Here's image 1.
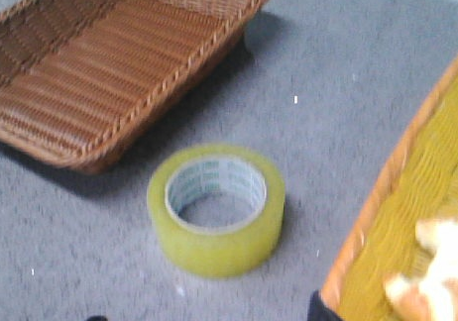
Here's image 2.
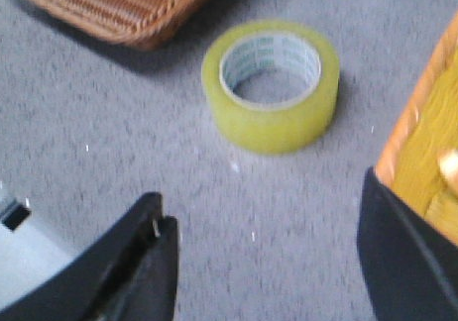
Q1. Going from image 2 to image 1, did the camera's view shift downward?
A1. No

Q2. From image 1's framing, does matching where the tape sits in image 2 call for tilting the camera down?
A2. Yes

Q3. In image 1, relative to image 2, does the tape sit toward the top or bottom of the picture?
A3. Bottom

